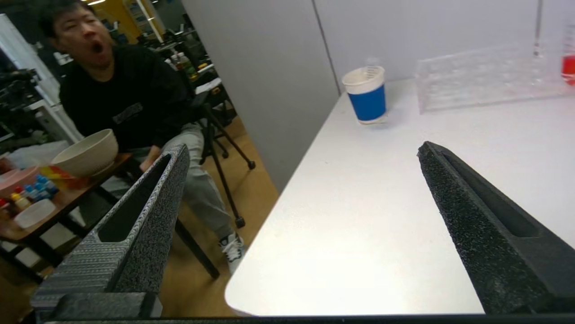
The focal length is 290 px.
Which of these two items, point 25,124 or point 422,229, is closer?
point 422,229

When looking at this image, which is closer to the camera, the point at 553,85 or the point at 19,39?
the point at 553,85

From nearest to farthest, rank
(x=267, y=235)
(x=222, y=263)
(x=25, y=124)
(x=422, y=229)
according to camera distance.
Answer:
(x=422, y=229)
(x=267, y=235)
(x=222, y=263)
(x=25, y=124)

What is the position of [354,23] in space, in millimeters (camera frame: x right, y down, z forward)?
(164, -321, 679)

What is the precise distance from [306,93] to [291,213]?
1.721 feet

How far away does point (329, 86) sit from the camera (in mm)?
826

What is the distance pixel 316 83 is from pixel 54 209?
0.90 meters

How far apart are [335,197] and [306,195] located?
52mm

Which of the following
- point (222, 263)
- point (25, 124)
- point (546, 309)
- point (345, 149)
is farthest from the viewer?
point (25, 124)

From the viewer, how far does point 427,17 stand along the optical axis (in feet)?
1.98

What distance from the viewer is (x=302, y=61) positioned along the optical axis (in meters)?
0.81

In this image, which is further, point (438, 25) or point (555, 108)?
point (438, 25)

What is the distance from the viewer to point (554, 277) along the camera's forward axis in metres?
0.06

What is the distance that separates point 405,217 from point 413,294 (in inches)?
4.10

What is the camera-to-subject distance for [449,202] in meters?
0.10

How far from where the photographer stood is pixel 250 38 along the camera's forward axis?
0.84 metres

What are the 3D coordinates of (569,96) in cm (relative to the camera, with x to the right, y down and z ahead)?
(43.3, -9.6, 43.7)

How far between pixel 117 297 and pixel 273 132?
1.03m

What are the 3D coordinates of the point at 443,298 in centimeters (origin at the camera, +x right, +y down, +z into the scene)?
(15.1, 13.2, 27.3)

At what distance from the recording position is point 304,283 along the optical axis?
0.34 m

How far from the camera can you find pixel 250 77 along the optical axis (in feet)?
3.11

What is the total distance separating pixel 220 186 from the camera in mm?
2161

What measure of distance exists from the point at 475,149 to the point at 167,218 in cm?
45.5
